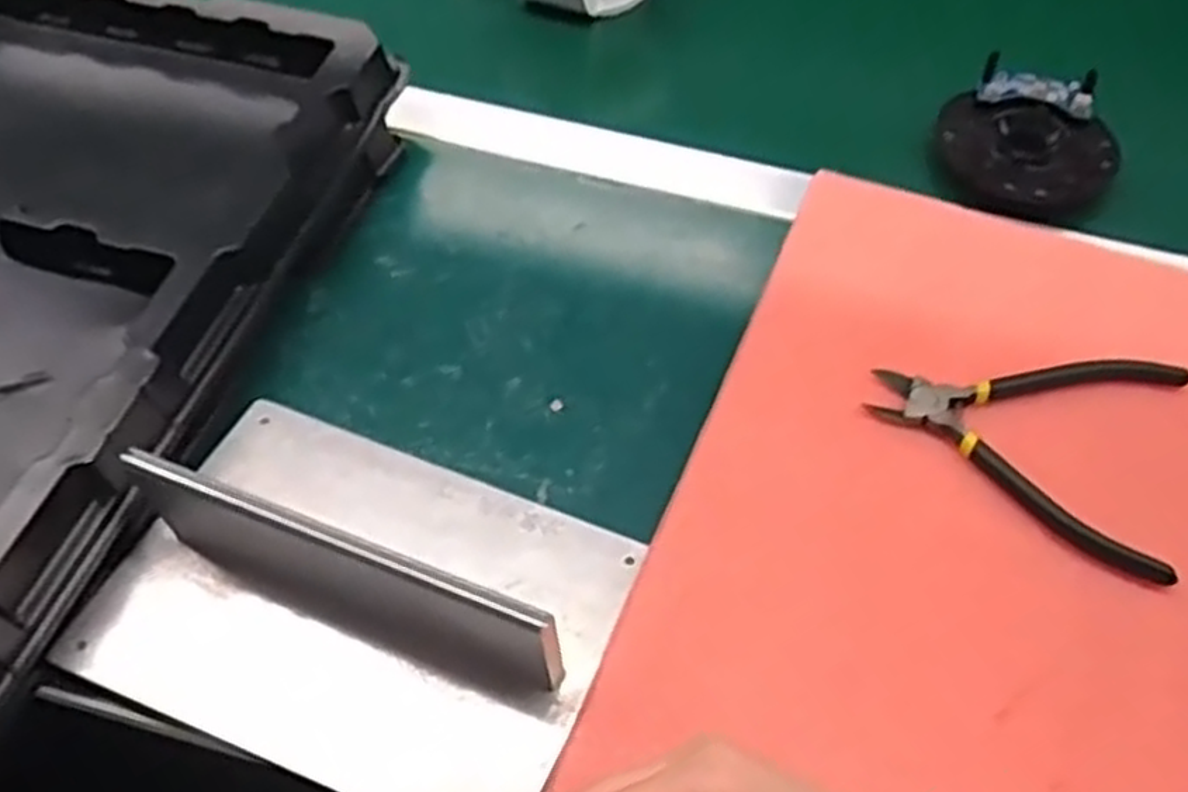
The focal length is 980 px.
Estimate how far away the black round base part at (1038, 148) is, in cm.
56.4
